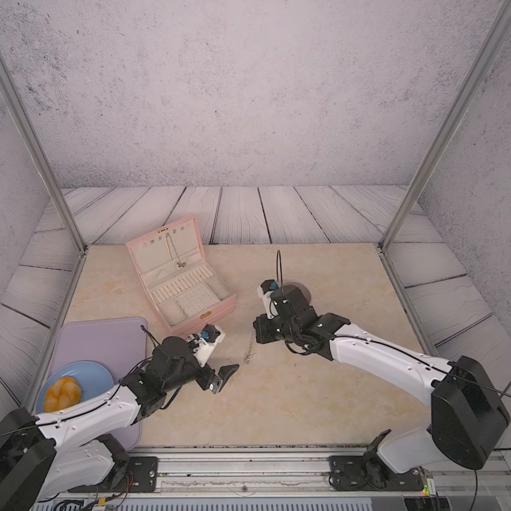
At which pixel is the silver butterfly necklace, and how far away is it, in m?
(168, 236), 0.978 m
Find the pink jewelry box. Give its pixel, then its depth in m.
(182, 290), 1.018 m
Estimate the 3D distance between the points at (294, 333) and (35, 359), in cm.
79.1
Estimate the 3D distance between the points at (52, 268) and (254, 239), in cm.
73.0
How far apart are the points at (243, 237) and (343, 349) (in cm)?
73.6
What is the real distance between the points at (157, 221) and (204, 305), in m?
0.40
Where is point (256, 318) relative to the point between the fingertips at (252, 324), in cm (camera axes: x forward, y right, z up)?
-10.3, -0.2, 3.1
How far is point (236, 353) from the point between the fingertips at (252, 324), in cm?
13.8
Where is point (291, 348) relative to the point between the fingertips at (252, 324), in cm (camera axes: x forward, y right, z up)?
-12.0, 7.7, -3.6
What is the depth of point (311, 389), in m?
0.88
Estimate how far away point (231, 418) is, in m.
0.83
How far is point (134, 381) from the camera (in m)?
0.64
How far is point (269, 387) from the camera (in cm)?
88.2
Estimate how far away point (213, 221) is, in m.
1.18
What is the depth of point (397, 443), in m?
0.58
